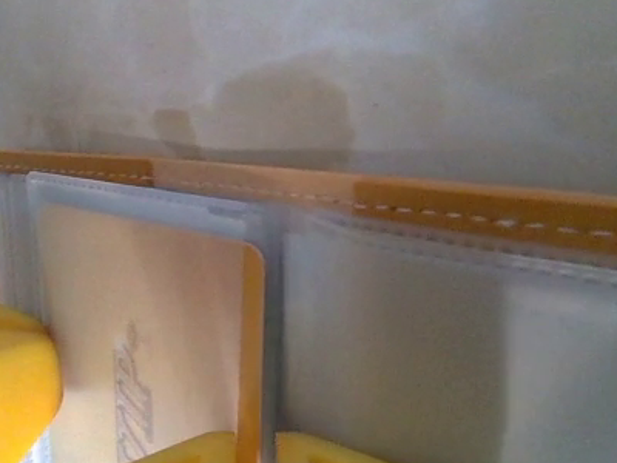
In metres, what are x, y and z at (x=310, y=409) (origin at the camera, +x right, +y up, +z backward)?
(0.000, -0.025, -0.086)

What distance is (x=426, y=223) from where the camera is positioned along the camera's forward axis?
7.2 centimetres

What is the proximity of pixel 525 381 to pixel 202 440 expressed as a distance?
0.142 feet

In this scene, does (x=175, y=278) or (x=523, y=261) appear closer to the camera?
(x=523, y=261)

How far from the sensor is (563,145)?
0.07 meters

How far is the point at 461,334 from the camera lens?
0.07m

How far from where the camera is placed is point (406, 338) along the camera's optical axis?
0.08 metres

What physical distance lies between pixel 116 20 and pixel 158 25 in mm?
11

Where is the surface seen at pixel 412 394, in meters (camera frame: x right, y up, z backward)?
(0.013, -0.020, -0.076)

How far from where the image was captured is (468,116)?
0.235ft

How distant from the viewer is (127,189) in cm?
10.0

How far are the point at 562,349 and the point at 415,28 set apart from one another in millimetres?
40

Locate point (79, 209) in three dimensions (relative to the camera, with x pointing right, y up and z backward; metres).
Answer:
(-0.042, 0.004, -0.109)

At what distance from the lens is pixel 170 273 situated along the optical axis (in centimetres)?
9.6

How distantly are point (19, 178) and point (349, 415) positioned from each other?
87mm

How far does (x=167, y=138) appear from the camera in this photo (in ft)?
0.34

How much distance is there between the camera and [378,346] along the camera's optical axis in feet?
0.26

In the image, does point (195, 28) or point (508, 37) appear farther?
point (195, 28)

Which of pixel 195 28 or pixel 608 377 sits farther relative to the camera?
pixel 195 28

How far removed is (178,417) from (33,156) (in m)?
0.06

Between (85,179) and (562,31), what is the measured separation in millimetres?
81
